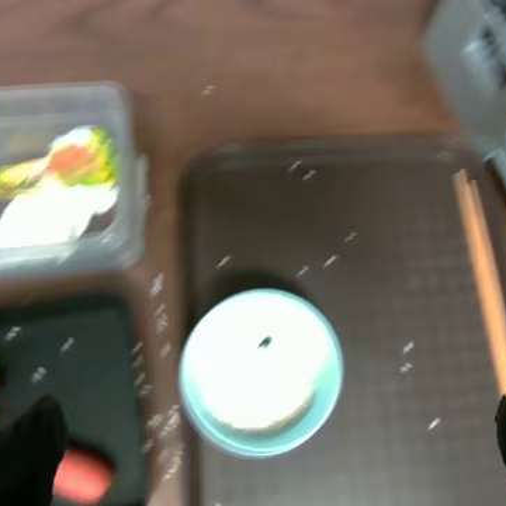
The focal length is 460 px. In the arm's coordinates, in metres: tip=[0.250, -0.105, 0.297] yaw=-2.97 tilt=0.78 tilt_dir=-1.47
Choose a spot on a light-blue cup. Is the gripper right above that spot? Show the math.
Light-blue cup: at (256, 444)
Spot straight below the gripper: (257, 406)
Offset right in the image ≈ -0.001 m
Offset up in the image ≈ -0.028 m
Image right, in the arm's axes = (cos(yaw), sin(yaw)) = (cos(-2.97), sin(-2.97)) = (-0.985, -0.171)
Image up, in the arm's axes = (-sin(yaw), cos(yaw)) = (0.171, -0.985)
Move = offset right * image right + offset up * image up = -0.001 * (-0.985, -0.171) + (-0.028) * (0.171, -0.985) = (-0.004, 0.028) m
Target = tip + move = (0.250, -0.105) + (-0.004, 0.028) = (0.246, -0.077) m
Length of the move = sqrt((-0.004)^2 + 0.028^2) = 0.028 m
Lined up (within 0.02 m)? 0.028 >= 0.02, so no
